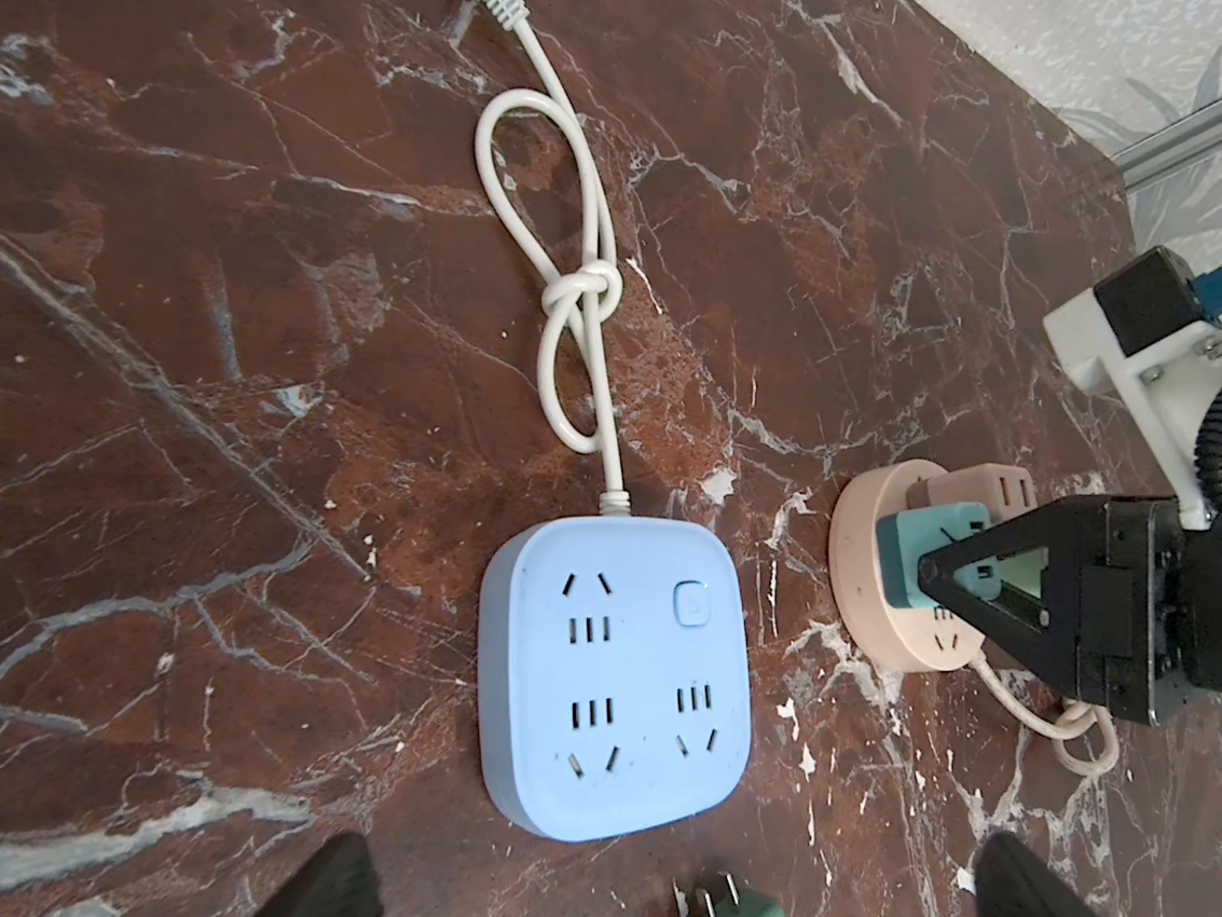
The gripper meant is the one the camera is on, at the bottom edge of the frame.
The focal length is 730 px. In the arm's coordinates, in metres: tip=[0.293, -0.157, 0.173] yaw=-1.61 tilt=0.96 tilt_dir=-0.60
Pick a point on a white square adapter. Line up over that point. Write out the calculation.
White square adapter: at (615, 632)
Where the gripper would land: (346, 790)
Error right in the picture ≈ 0.073 m
Error up in the picture ≈ 0.045 m
Picture right, in the arm's axes = (cos(yaw), sin(yaw)) = (cos(-1.61), sin(-1.61)) = (-0.039, -0.999)
Picture up, in the arm's axes = (-sin(yaw), cos(yaw)) = (0.999, -0.039)
Move = error right × picture right + error up × picture up = 0.073 × (-0.039, -0.999) + 0.045 × (0.999, -0.039) = (0.042, -0.075) m
Goal = tip + move = (0.293, -0.157) + (0.042, -0.075) = (0.335, -0.232) m
Distance to move = √(0.042² + (-0.075)²) = 0.086 m
Lined up before moving (within 0.02 m)? 0.086 ≥ 0.02, so no
